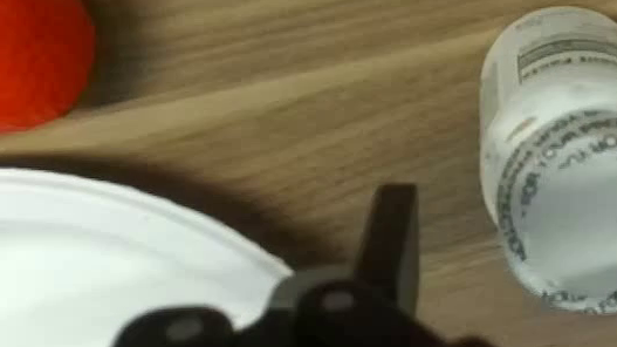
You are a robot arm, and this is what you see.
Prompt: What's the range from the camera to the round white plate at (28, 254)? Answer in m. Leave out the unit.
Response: 0.283

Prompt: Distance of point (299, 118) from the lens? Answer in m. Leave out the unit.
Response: 0.253

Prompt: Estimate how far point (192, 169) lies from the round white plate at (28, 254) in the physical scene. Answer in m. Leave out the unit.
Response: 0.056

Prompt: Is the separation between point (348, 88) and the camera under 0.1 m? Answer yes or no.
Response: No

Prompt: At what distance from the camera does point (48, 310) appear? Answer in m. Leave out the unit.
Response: 0.294

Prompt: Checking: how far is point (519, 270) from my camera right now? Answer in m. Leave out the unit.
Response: 0.167

